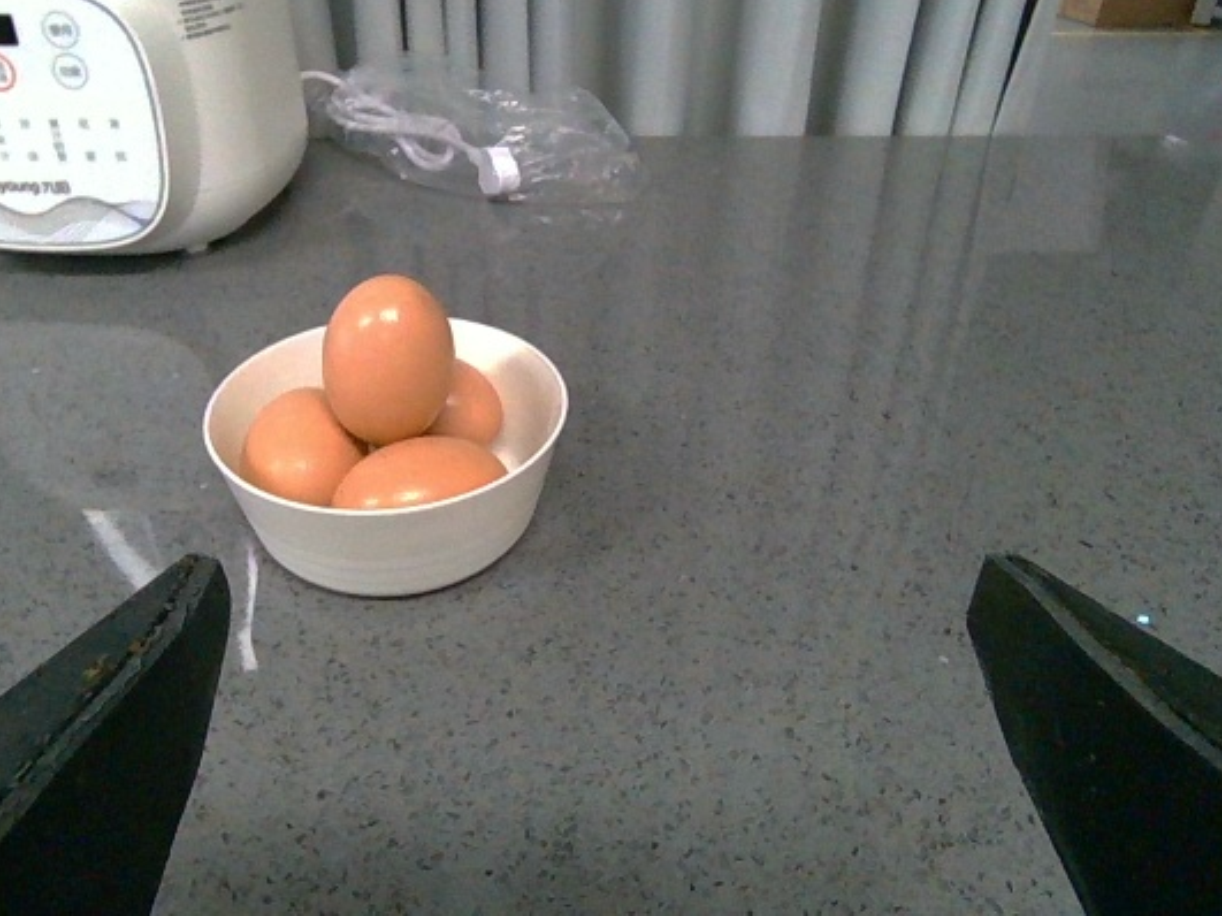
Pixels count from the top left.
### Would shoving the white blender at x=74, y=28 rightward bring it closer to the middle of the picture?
yes

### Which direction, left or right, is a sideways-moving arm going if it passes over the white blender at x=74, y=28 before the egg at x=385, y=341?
right

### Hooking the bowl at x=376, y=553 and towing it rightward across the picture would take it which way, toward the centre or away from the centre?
toward the centre

